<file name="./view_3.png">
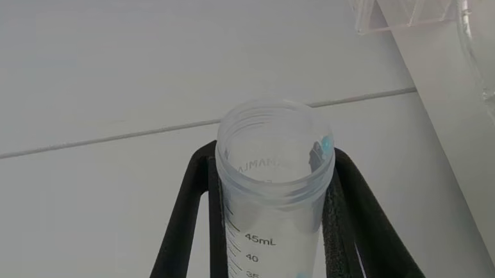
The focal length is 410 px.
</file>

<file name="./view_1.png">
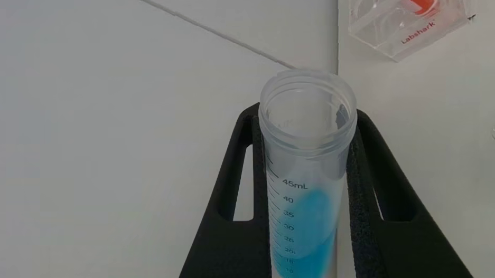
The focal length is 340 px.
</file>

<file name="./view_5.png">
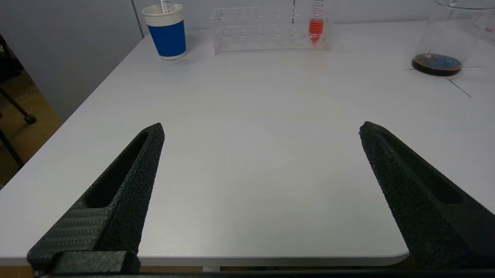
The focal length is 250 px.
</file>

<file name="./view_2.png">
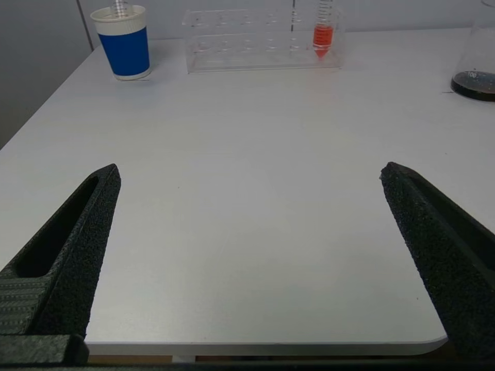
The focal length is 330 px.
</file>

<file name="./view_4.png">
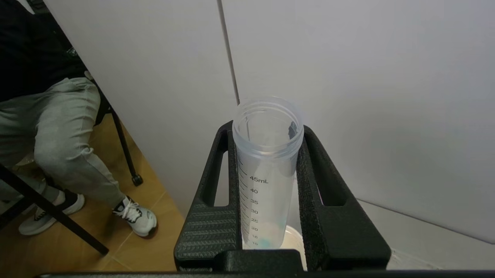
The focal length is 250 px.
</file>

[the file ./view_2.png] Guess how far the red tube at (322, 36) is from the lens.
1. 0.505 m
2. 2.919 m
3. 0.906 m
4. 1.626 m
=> 1
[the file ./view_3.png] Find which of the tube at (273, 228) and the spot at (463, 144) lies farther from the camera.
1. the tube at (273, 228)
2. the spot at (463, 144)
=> 2
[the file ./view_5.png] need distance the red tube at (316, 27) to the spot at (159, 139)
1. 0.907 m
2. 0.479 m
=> 2
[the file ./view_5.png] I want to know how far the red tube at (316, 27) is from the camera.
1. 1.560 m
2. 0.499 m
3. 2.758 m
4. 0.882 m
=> 2
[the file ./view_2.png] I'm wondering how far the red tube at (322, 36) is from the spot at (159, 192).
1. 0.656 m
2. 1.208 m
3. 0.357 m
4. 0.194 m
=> 3
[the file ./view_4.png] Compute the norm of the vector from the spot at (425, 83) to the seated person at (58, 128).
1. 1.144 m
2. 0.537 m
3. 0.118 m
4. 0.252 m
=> 1
